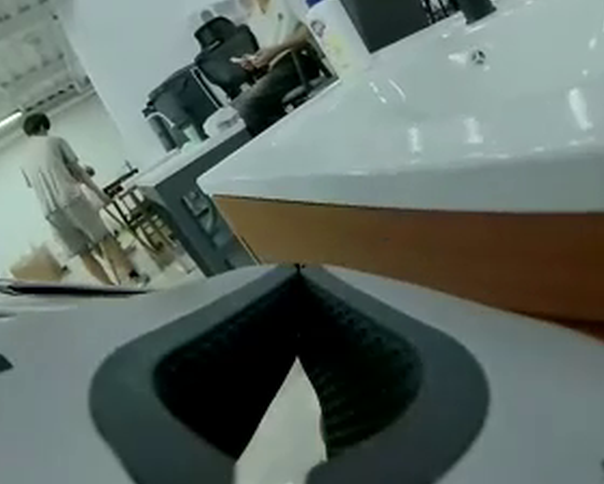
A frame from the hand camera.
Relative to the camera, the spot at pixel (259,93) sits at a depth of 139 centimetres.
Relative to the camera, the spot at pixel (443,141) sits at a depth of 14 centimetres.
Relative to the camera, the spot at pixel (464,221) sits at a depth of 14 centimetres.
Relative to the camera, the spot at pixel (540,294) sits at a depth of 14 centimetres.
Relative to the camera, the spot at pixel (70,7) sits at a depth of 227 centimetres.
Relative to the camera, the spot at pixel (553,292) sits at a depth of 13 centimetres.
